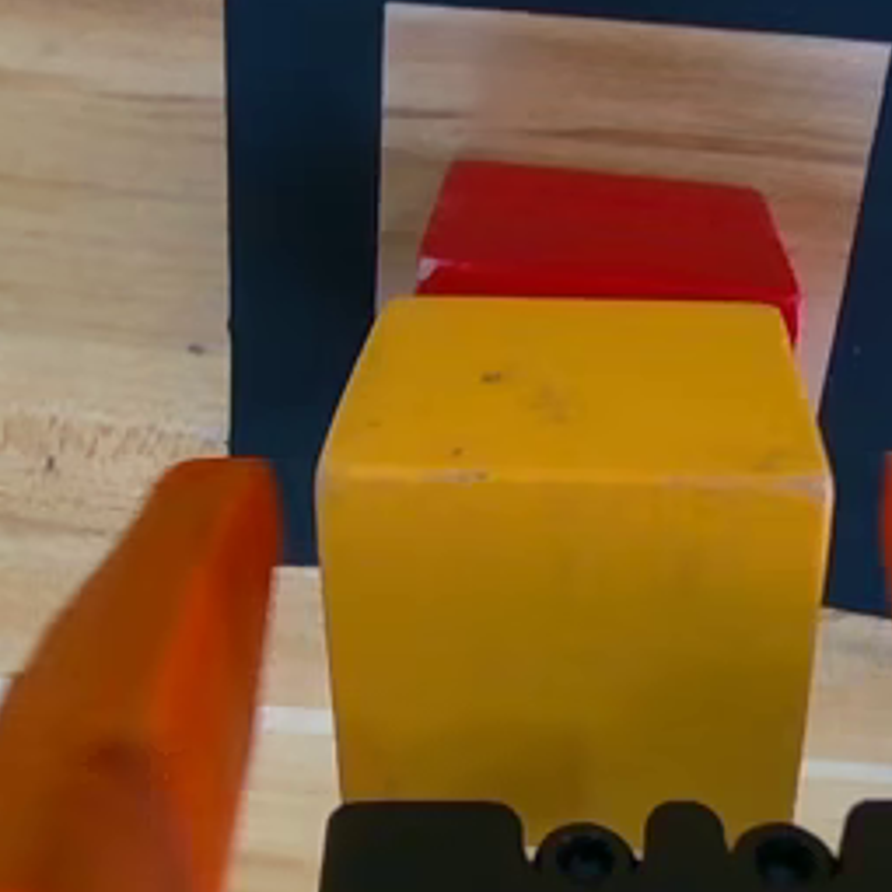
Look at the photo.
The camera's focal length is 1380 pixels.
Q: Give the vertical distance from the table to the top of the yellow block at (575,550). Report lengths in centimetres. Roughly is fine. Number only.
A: 8
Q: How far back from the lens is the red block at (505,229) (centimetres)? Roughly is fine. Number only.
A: 15
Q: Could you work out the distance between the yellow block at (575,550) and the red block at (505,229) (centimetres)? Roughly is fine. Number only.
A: 5
